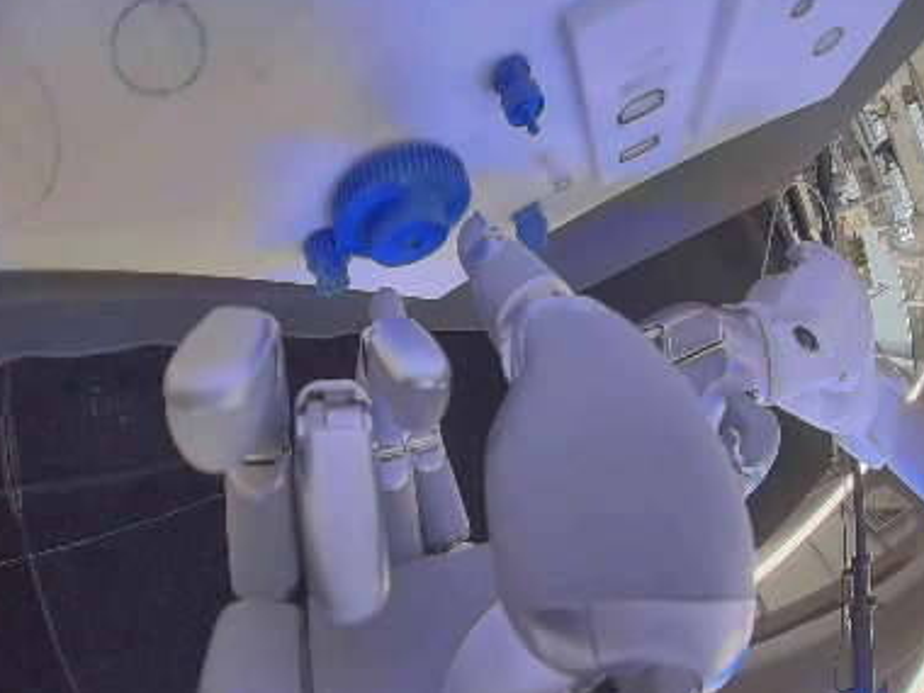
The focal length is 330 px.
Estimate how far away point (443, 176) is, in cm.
11.8
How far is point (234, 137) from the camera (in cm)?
7.1
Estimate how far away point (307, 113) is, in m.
0.08
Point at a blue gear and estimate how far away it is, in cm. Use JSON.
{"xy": [397, 205], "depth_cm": 11.7}
